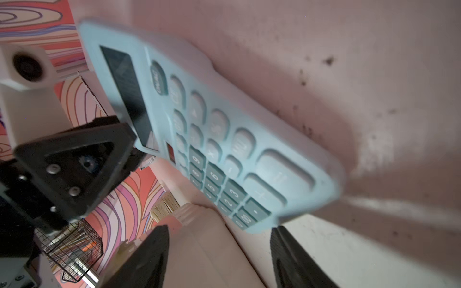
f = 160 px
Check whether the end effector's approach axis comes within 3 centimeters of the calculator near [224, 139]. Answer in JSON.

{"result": false}

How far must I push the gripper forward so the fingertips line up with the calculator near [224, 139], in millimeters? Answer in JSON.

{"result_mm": 8}

